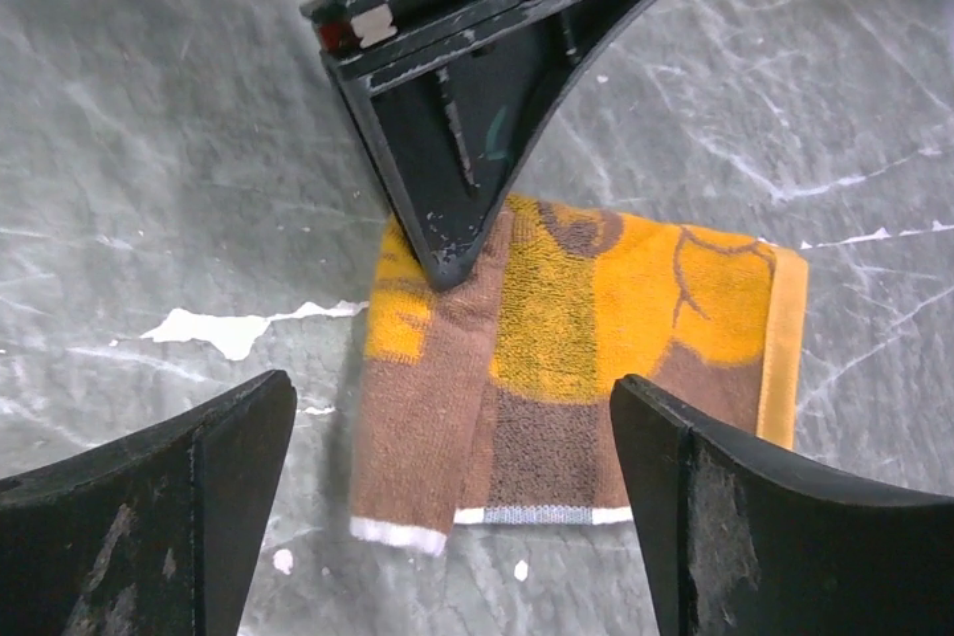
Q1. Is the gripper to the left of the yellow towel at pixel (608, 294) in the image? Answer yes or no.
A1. Yes.

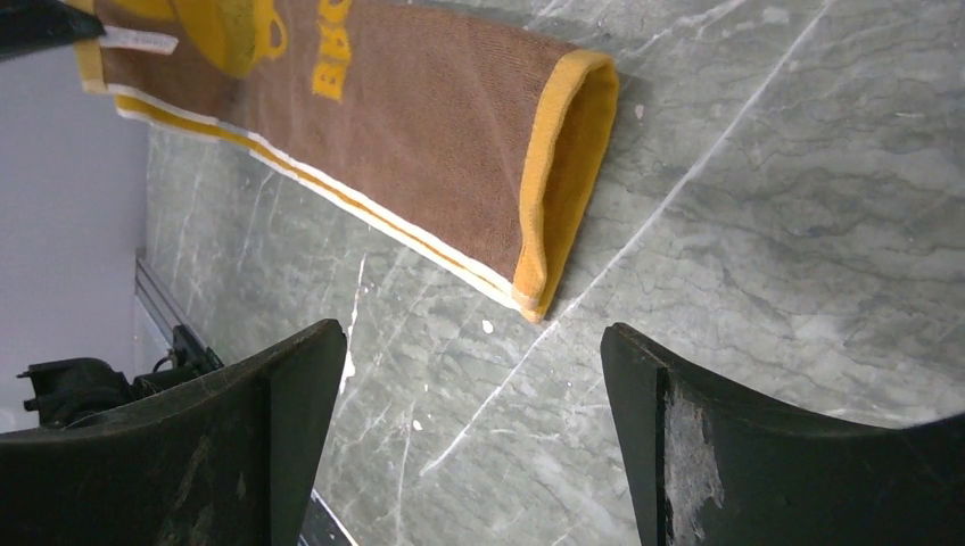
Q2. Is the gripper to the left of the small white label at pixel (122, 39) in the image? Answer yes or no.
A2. No.

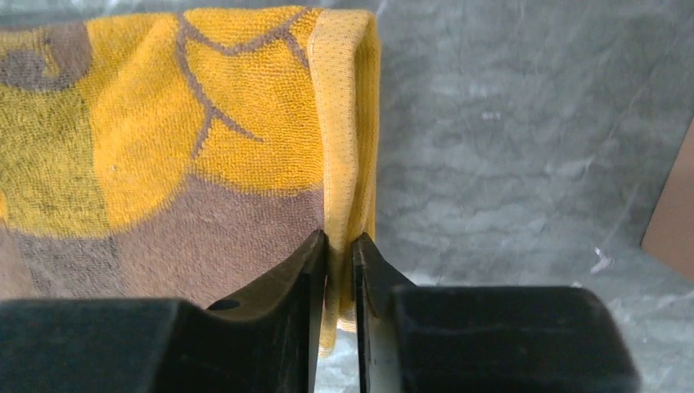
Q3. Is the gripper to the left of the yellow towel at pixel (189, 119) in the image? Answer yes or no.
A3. No.

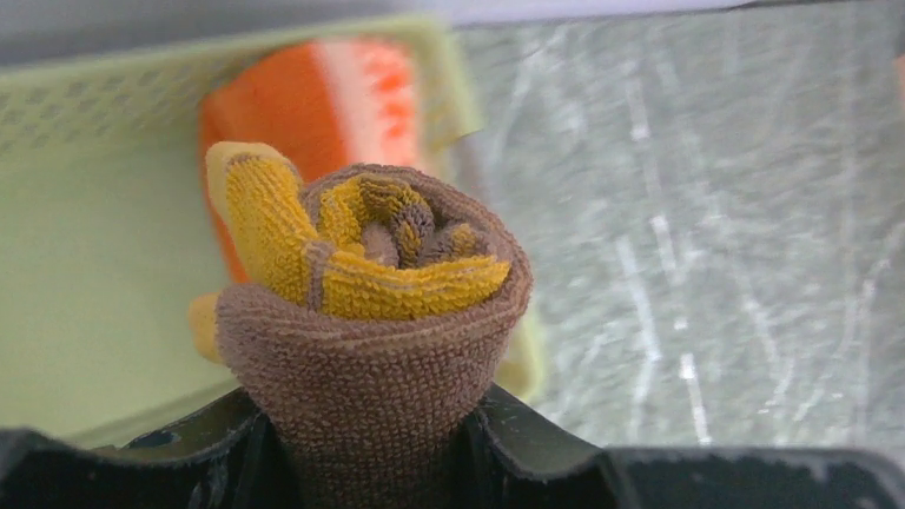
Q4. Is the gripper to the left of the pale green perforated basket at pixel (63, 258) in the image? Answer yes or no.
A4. No.

